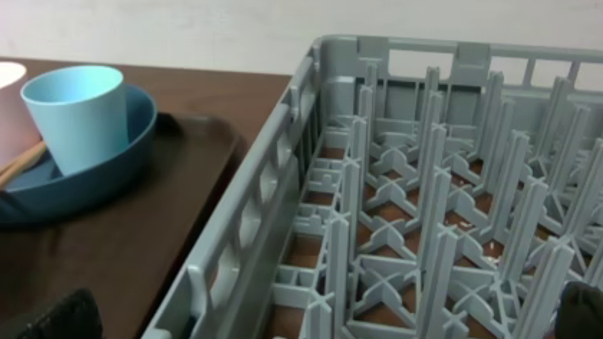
Q: In this image, which is closer: the spot at pixel (256, 213) or the spot at pixel (25, 144)?
A: The spot at pixel (256, 213).
Q: Tell me if the spot at pixel (119, 128) is beyond 77 centimetres from the camera.
A: No.
Q: Next: the spot at pixel (262, 223) or the spot at pixel (76, 82), which is closer to the camera?
A: The spot at pixel (262, 223).
Q: Range to the spot at pixel (359, 145)?
A: 37.3 centimetres.
Q: How far is the spot at pixel (256, 213) to the spot at pixel (76, 82)?
A: 23.6 centimetres.
